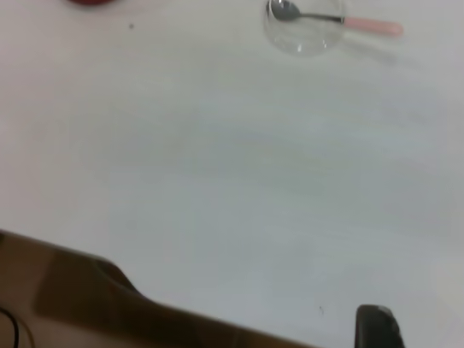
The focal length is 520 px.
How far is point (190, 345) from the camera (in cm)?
116.1
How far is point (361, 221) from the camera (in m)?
0.473
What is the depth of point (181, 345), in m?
1.160
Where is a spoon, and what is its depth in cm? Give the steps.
Pixel: (283, 8)
Edges: (268, 6), (399, 35)
Size in the image = sqrt((399 - 268)**2 + (35 - 6)**2) = 134 px
Real size ~ 14.1 cm
Distance from the camera = focal length * real size / size in the image = 520 * 14.1 / 134 = 54.7 cm
